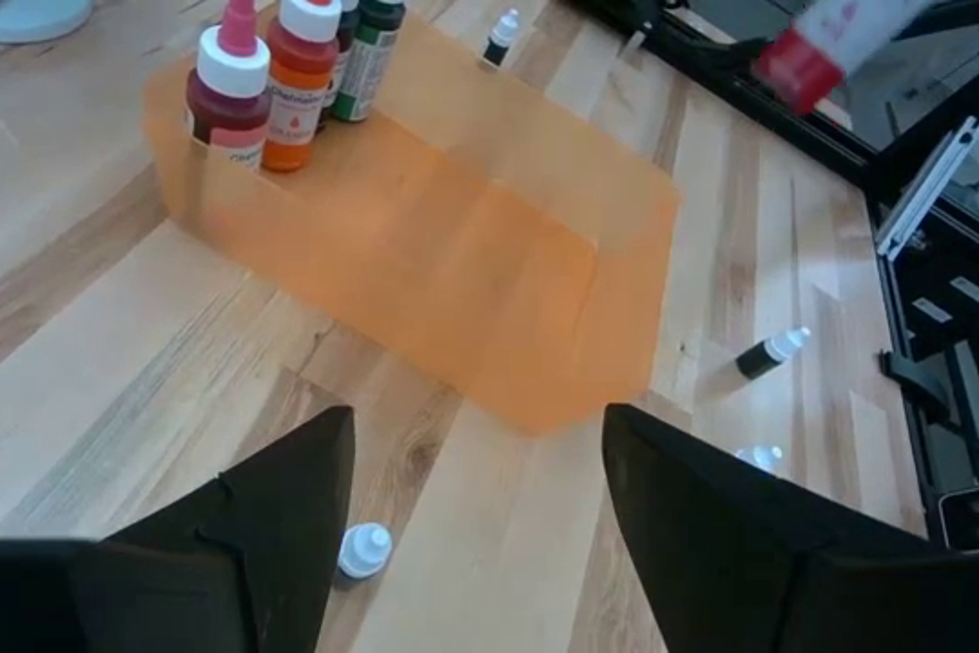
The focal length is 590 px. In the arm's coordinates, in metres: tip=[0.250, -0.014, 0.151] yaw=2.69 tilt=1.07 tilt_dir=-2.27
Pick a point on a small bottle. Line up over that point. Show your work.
Small bottle: at (227, 97)
Going straight down, the gripper lands at: (290, 618)
Offset right in the image ≈ -0.074 m
Offset up in the image ≈ 0.168 m
Image right, in the arm's axes = (cos(yaw), sin(yaw)) = (cos(2.69), sin(2.69)) = (-0.900, 0.436)
Image up, in the arm's axes = (-sin(yaw), cos(yaw)) = (-0.436, -0.900)
Move = offset right × image right + offset up × image up = -0.074 × (-0.900, 0.436) + 0.168 × (-0.436, -0.900) = (-0.007, -0.183) m
Target = tip + move = (0.250, -0.014) + (-0.007, -0.183) = (0.243, -0.197) m
Distance to move = √((-0.007)² + (-0.183)²) = 0.183 m
Lined up before moving (within 0.02 m)? 0.183 ≥ 0.02, so no
